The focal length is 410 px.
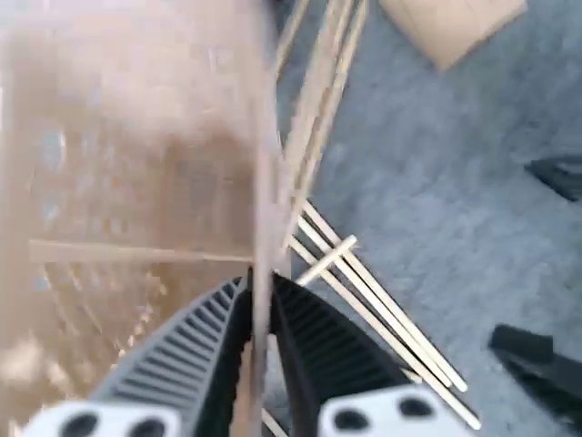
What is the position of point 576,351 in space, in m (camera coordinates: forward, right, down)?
(0.244, 0.170, 0.079)

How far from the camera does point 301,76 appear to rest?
0.915 ft

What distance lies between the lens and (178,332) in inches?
3.91

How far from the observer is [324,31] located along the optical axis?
0.914 ft

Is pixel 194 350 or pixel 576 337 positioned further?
pixel 576 337

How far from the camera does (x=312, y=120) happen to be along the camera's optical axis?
276mm

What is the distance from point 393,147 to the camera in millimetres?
267

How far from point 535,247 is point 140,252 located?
23.4 centimetres

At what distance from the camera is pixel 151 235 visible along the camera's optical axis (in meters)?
0.236

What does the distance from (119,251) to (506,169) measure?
235mm

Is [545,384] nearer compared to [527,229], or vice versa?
[545,384]

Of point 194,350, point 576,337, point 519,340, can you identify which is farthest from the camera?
point 576,337

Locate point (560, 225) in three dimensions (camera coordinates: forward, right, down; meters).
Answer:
(0.249, 0.163, 0.004)

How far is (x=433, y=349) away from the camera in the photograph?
256 millimetres

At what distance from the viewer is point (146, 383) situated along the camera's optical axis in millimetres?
83

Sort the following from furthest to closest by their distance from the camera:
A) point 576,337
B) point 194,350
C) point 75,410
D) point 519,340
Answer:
1. point 576,337
2. point 519,340
3. point 194,350
4. point 75,410

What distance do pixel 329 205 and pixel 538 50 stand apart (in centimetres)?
16.2

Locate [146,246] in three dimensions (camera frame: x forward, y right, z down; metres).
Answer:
(0.234, -0.082, 0.015)

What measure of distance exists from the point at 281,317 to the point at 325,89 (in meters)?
0.204

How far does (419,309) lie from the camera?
25.9cm

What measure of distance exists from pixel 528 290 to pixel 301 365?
21.5cm

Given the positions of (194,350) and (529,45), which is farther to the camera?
(529,45)

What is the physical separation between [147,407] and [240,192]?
0.166 metres
